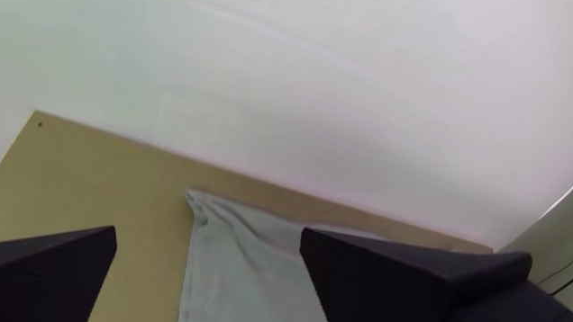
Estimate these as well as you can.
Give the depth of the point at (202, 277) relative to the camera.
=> ~36.3 cm.
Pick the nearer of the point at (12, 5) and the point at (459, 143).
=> The point at (12, 5).
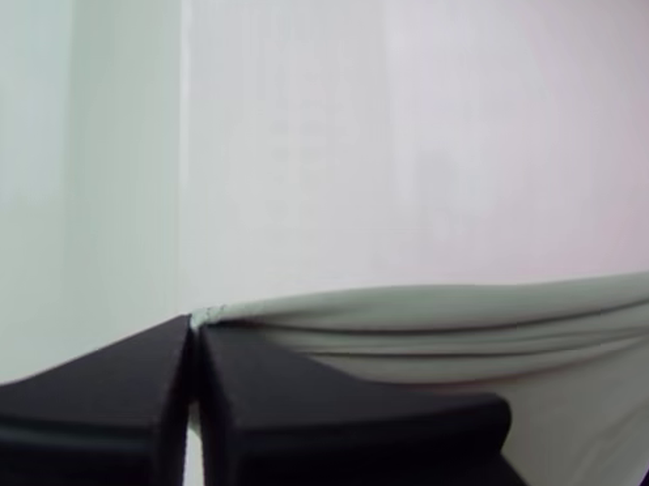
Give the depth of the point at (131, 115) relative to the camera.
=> ~34.5 cm.
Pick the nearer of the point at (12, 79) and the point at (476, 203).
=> The point at (12, 79).
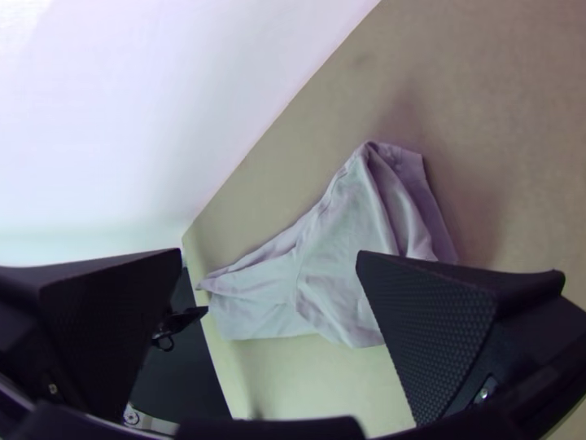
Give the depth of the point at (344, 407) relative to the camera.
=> ~35.2 cm.
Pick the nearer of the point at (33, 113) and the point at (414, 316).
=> The point at (414, 316).
